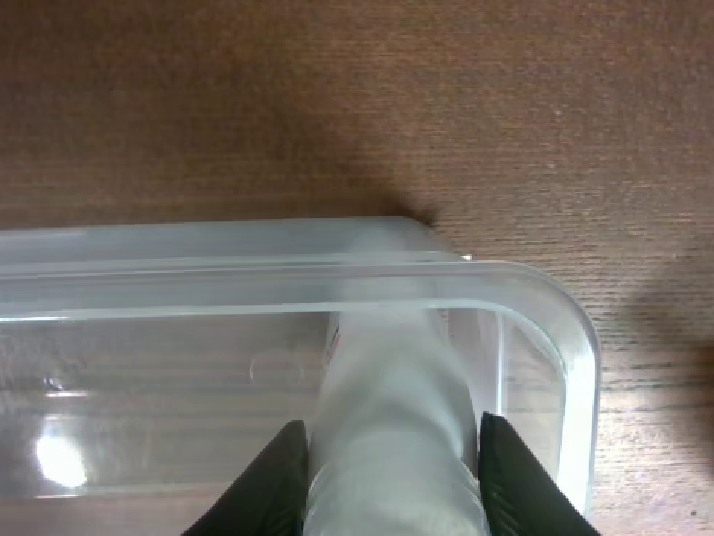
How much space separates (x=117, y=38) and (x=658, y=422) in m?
0.250

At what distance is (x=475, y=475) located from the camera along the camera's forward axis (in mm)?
84

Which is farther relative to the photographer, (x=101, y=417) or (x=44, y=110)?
(x=101, y=417)

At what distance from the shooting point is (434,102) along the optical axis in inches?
6.49

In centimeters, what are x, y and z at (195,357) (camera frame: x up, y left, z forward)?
(-3.5, 6.2, 19.4)

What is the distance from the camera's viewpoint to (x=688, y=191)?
0.173 metres

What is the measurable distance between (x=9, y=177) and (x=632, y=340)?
237 millimetres

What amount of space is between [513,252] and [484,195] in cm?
2.4

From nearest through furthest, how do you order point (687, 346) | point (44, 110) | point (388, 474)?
point (388, 474), point (44, 110), point (687, 346)

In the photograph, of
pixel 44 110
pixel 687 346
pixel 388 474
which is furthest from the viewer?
pixel 687 346

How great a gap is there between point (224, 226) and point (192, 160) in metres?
0.025

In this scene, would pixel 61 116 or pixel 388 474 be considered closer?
pixel 388 474

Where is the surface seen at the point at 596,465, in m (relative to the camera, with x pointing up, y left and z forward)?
(-0.086, -0.105, 0.211)

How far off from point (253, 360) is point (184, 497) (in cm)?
7.4

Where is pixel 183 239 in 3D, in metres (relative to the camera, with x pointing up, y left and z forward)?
(0.010, 0.062, 0.179)

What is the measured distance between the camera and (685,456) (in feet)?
0.681

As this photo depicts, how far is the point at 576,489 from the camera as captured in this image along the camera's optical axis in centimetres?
9.2

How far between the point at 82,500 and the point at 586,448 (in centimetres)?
21.4

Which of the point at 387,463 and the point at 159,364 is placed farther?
the point at 159,364

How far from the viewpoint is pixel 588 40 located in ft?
0.520

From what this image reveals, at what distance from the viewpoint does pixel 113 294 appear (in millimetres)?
88

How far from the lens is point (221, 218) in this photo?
0.177m

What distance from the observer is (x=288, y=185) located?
17.3cm
